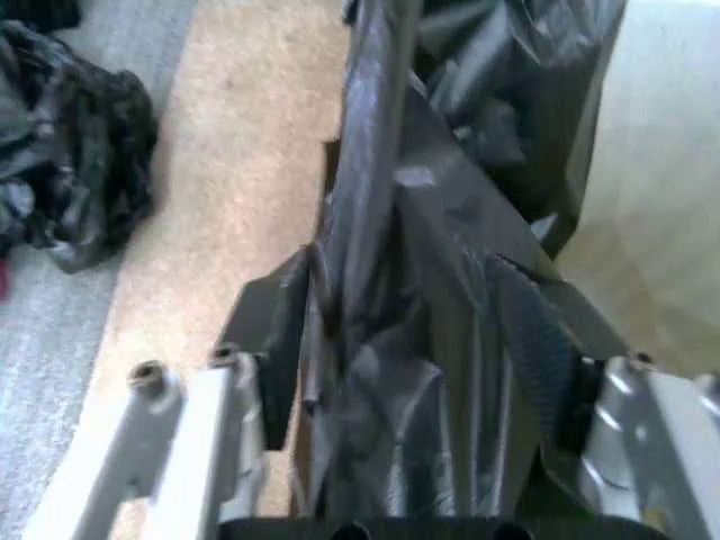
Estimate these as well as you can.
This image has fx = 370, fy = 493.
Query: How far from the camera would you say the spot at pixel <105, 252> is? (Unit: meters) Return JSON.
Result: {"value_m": 0.562}
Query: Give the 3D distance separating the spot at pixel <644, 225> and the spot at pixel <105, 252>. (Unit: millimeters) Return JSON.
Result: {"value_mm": 676}
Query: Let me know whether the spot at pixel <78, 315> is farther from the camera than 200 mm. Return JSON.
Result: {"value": true}
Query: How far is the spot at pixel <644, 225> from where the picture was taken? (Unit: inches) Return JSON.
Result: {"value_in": 10.8}
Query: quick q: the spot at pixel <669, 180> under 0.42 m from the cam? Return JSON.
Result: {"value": true}
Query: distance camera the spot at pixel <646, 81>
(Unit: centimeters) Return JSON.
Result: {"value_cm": 19.8}
